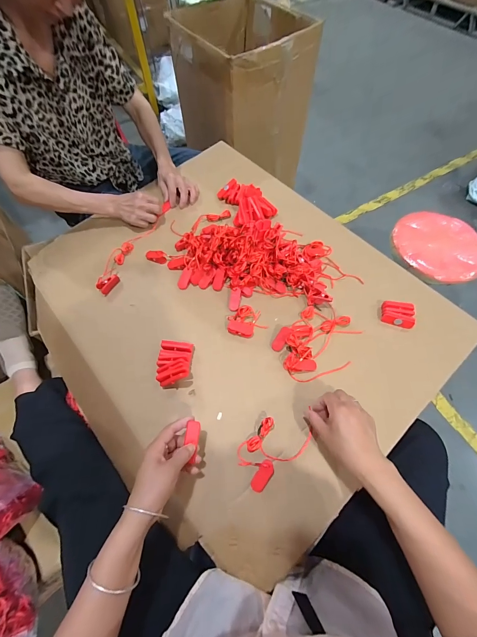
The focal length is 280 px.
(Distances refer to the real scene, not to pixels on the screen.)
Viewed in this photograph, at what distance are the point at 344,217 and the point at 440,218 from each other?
464 millimetres

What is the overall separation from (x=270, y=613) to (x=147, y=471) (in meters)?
0.237

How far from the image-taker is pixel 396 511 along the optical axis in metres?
0.341

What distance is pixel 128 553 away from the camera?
32.9 cm

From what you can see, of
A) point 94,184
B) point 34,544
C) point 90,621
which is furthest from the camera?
point 94,184

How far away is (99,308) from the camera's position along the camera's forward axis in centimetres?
58.7

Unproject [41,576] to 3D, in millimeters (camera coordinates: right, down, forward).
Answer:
(-400, 522, 573)

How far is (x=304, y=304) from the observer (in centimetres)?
58.9

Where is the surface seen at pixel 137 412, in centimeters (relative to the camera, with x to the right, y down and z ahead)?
(-18.0, 16.8, 50.4)

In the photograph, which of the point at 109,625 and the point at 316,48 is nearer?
the point at 109,625

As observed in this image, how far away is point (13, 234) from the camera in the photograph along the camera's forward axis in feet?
3.173

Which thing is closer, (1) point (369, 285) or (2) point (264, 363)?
(2) point (264, 363)

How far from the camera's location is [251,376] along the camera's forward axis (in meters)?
0.529

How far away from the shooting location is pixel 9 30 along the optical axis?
1.762ft

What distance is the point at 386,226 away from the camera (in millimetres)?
1210

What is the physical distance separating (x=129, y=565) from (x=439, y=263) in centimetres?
97.1

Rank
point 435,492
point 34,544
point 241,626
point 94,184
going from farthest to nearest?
point 94,184 > point 34,544 > point 435,492 > point 241,626

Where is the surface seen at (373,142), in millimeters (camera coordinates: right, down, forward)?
(775, -1009, 1624)

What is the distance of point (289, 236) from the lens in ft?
2.239

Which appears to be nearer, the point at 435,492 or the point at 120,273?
the point at 435,492

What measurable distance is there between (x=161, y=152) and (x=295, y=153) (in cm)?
55.9

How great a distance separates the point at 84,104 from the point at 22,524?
98.5cm

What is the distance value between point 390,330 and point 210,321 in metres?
0.362
